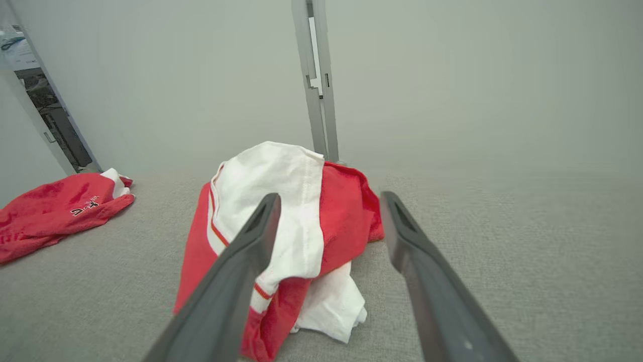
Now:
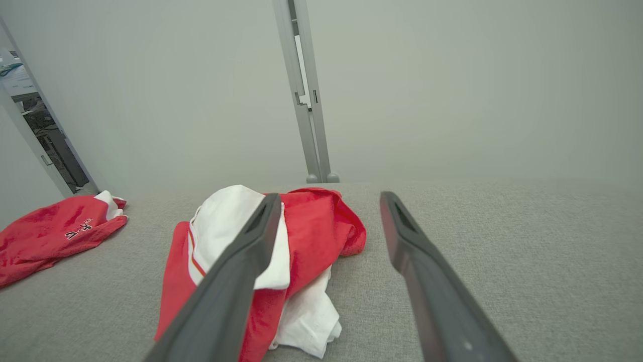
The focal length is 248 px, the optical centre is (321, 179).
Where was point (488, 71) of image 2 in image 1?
[507, 60]
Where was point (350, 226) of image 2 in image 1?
[373, 213]
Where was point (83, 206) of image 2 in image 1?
[88, 183]
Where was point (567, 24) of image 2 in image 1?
[592, 15]
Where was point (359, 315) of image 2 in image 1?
[383, 301]
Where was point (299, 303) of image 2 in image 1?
[321, 286]
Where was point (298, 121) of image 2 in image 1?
[307, 104]
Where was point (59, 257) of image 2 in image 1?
[65, 234]
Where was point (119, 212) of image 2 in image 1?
[126, 190]
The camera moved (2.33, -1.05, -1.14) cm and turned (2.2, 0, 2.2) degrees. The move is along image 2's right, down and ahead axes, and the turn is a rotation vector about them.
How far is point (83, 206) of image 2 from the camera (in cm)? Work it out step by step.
In image 1: (88, 183)
Lens distortion: too large to triangulate
Estimated depth ≈ 48.8 cm
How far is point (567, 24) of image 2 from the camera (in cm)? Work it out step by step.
In image 1: (592, 15)
Lens distortion: too large to triangulate
Estimated depth ≈ 50.7 cm
